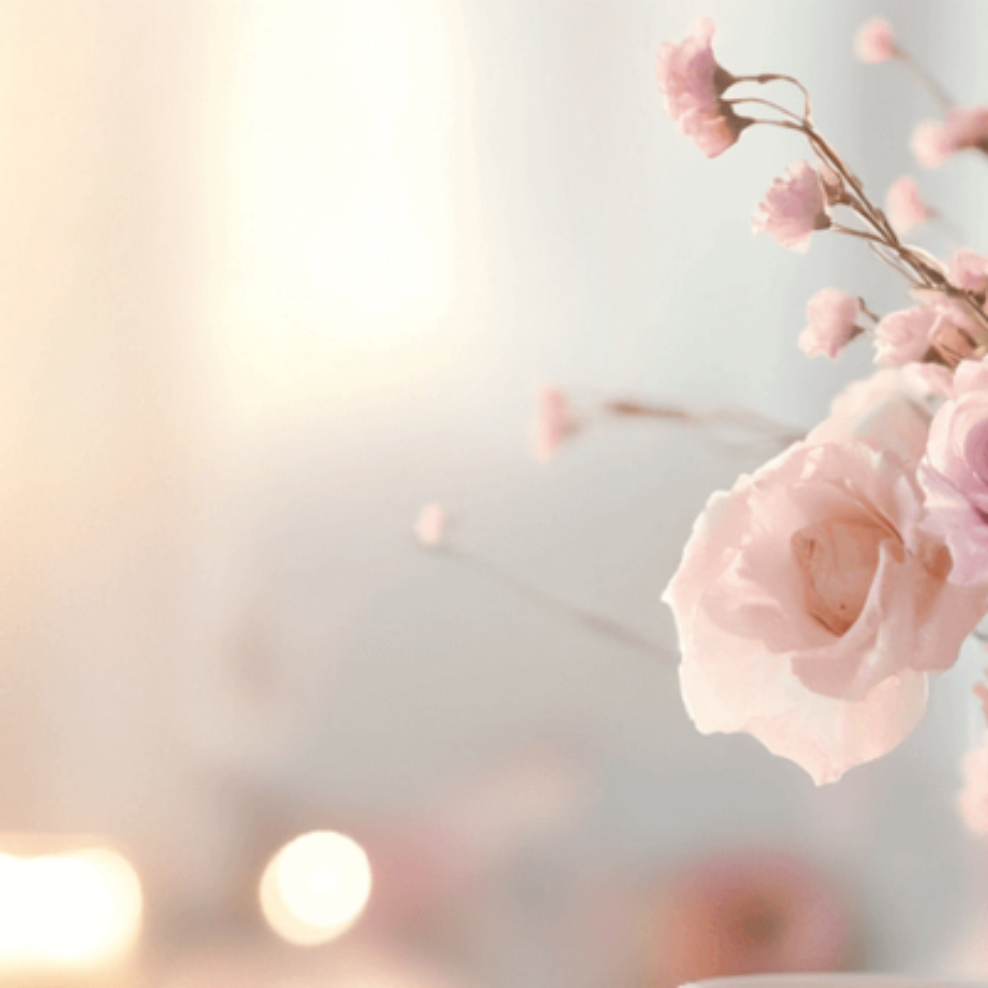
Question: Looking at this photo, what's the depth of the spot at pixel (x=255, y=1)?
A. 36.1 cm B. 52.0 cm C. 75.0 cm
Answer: C

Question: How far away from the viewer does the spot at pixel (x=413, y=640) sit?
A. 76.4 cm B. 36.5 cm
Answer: A

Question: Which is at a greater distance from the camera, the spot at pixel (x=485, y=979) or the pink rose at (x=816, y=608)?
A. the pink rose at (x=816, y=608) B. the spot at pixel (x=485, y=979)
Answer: B

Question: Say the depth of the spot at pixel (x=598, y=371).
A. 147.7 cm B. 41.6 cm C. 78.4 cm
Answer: C

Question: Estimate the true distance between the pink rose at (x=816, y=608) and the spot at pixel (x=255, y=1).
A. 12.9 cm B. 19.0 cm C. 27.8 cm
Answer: C

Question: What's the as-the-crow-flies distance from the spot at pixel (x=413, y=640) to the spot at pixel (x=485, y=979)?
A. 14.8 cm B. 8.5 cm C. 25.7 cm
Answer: B

